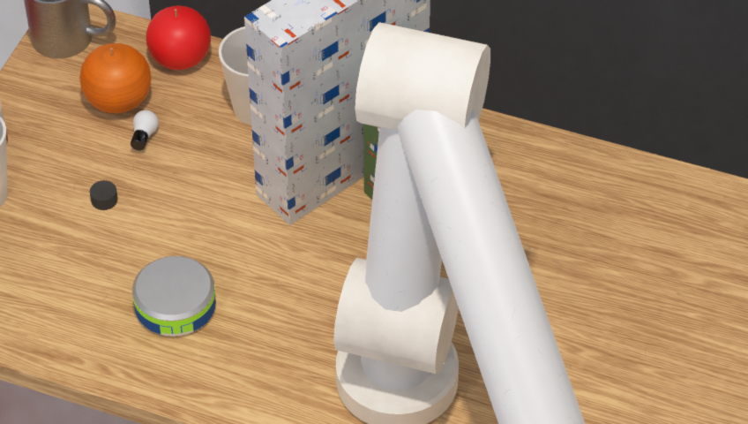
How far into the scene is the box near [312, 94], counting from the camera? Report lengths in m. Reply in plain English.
Its depth is about 2.21 metres.
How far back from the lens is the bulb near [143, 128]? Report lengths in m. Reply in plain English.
That's 2.39 metres.
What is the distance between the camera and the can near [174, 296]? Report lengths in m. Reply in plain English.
It's 2.23 metres away.
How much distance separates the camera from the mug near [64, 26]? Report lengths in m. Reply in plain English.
Somewhere near 2.46 metres.
